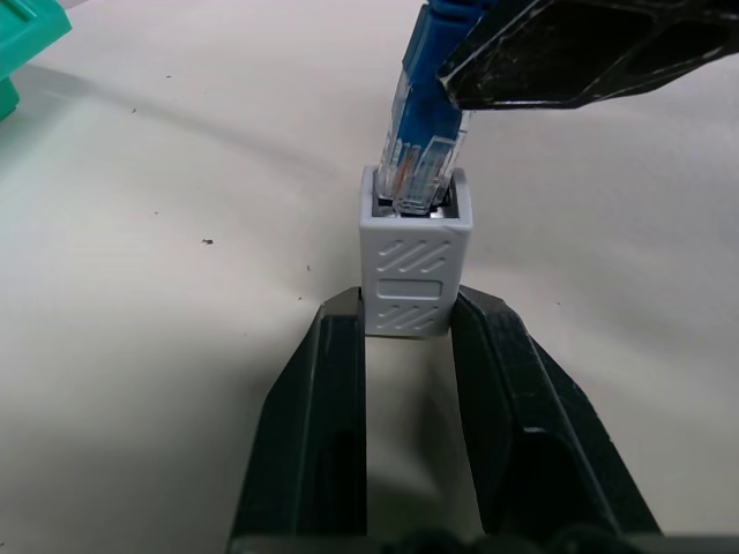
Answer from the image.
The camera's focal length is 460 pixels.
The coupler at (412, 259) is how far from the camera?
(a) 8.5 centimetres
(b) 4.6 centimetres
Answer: (a) 8.5 centimetres
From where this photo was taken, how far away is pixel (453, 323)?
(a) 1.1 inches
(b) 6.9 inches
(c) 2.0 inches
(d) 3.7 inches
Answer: (d) 3.7 inches
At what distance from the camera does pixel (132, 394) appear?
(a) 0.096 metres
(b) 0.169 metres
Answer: (a) 0.096 metres
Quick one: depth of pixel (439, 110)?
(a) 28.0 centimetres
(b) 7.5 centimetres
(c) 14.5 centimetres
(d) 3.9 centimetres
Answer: (b) 7.5 centimetres
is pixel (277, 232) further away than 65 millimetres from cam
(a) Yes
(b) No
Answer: (a) Yes
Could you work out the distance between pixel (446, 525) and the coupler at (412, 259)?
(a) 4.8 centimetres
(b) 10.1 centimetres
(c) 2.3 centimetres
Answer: (a) 4.8 centimetres
